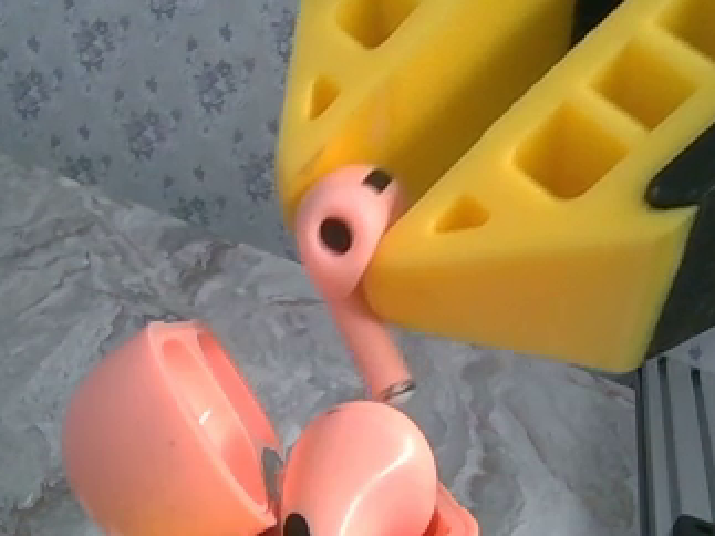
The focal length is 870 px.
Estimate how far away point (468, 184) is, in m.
0.11
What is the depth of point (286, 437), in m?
0.54
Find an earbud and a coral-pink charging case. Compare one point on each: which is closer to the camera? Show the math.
Earbud: at (350, 207), depth ≈ 10.5 cm
Coral-pink charging case: at (169, 435), depth ≈ 7.0 cm
Depths: 7.0 < 10.5
Closer: coral-pink charging case
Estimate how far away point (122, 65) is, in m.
0.76
